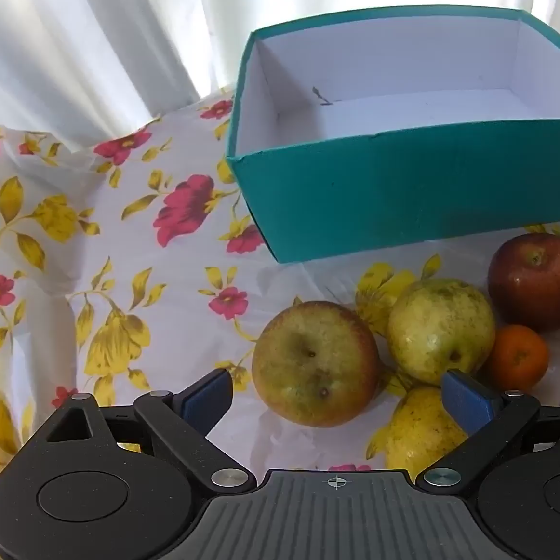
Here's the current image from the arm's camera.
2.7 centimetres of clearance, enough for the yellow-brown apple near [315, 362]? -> no
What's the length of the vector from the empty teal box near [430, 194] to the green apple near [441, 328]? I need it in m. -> About 0.088 metres.
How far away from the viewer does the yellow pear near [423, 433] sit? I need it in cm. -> Around 15.6 centimetres.
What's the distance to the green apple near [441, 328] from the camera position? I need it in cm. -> The depth is 17.3 centimetres.
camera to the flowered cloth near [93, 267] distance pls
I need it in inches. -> 11.9 inches or so.
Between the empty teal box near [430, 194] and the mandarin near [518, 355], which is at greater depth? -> The empty teal box is the farther one.
